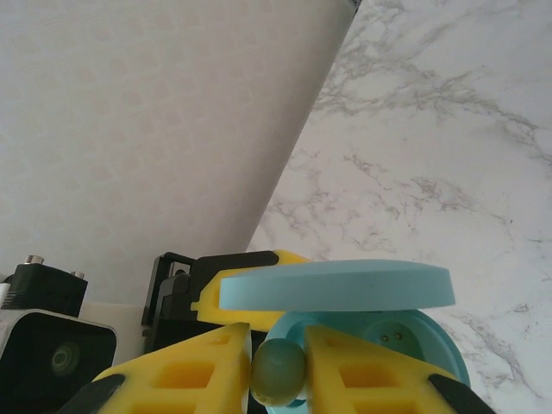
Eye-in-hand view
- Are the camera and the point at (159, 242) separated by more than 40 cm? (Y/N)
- Y
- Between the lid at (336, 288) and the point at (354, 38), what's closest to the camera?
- the lid at (336, 288)
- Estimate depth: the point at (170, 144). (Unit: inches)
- approx. 24.2 in
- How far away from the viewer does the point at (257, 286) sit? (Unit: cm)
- approx. 7.6 cm
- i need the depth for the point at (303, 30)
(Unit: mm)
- approx. 697 mm
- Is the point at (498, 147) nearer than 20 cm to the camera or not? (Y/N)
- N
